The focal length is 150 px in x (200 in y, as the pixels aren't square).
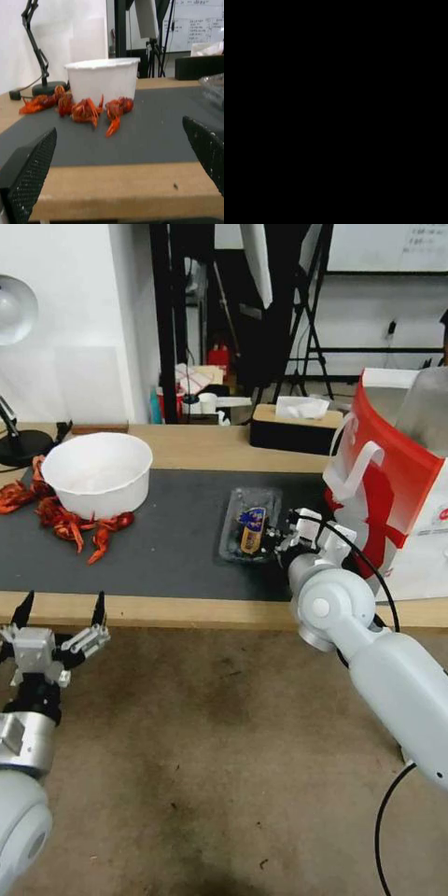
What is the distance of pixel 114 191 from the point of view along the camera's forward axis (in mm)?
172

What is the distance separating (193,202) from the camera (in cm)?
16.4

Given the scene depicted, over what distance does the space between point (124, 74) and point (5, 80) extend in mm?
740

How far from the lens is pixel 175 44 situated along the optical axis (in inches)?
99.24

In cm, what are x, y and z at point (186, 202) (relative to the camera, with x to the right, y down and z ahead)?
(8.0, 7.2, 16.4)

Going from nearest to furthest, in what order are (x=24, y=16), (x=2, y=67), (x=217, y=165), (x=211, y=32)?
(x=217, y=165)
(x=24, y=16)
(x=2, y=67)
(x=211, y=32)

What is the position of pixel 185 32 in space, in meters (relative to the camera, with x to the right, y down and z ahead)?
(1.172, -0.948, 2.479)

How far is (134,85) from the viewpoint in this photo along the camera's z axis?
429 millimetres

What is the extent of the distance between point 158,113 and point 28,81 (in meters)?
0.721

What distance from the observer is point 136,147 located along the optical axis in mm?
247

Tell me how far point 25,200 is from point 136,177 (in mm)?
140

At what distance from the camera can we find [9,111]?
17.88 inches

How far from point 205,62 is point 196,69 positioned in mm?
39

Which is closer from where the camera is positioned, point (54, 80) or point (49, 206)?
point (49, 206)

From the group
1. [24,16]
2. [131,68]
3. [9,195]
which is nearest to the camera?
[9,195]

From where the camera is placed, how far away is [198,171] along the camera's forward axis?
19.2 centimetres

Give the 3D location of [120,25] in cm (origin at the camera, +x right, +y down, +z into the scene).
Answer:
(4.8, -36.9, 87.4)

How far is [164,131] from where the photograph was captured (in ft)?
0.937

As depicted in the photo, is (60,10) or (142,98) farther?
(60,10)

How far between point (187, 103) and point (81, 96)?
28.1 centimetres

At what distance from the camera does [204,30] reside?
2.474m

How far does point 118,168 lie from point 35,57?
748mm

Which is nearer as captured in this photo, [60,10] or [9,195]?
[9,195]
